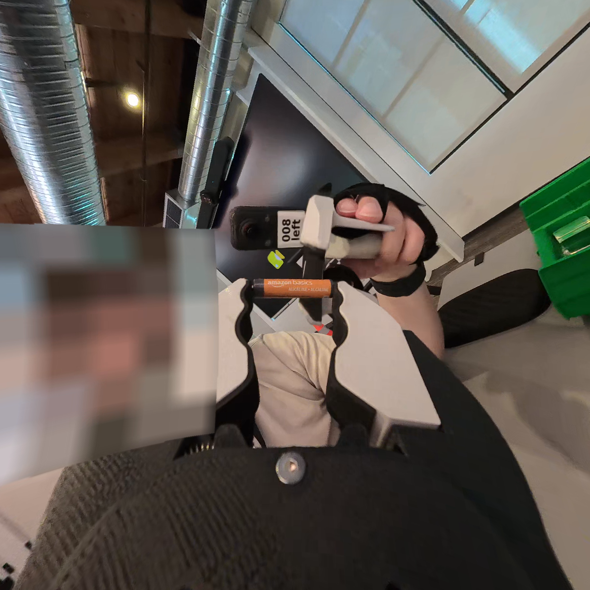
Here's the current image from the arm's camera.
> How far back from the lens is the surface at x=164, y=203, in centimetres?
396.3 cm
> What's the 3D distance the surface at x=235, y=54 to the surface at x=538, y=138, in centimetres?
250.7 cm
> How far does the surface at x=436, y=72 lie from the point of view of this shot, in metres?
2.027 m
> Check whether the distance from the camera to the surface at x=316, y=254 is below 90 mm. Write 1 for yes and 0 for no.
0
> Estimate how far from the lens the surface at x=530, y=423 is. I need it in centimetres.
25.7 cm
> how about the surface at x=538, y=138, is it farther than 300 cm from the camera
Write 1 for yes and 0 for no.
0
